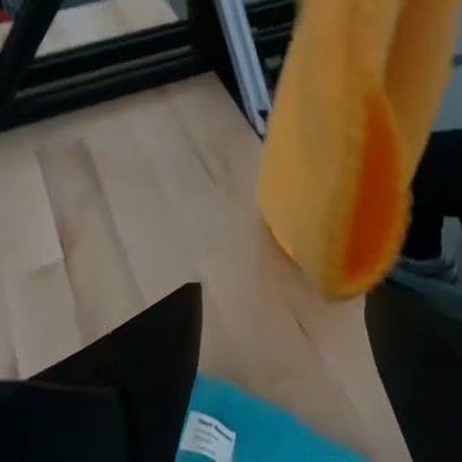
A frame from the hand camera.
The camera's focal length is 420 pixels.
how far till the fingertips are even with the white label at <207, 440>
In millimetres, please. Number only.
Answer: 84
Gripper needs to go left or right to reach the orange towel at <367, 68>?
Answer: right
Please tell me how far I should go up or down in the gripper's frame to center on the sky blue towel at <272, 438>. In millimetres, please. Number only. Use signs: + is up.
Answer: -145
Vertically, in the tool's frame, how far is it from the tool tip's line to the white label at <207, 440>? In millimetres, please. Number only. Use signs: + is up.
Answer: -134
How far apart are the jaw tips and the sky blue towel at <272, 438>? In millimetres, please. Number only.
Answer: 174
